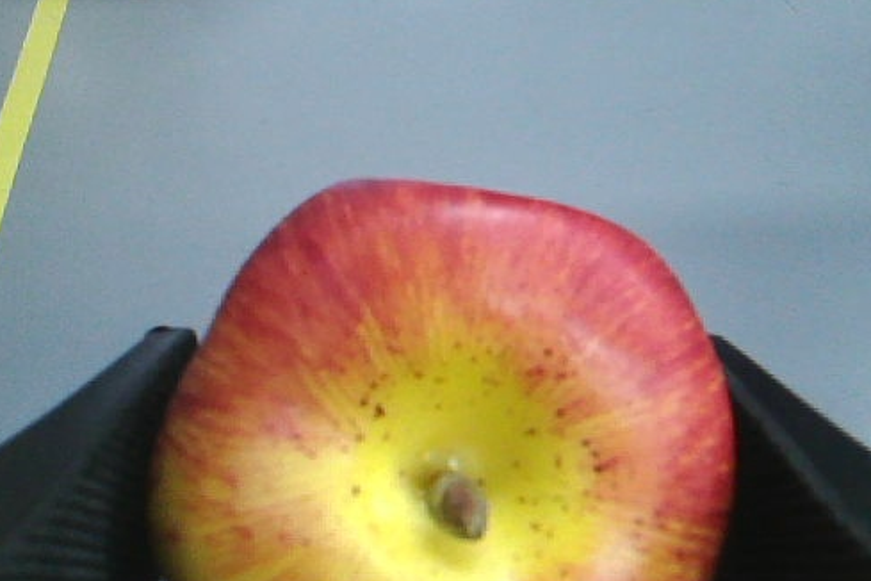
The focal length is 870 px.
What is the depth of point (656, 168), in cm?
139.5
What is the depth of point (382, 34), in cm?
156.4
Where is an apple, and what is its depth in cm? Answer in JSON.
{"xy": [449, 416], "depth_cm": 9.8}
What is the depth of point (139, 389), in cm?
10.3
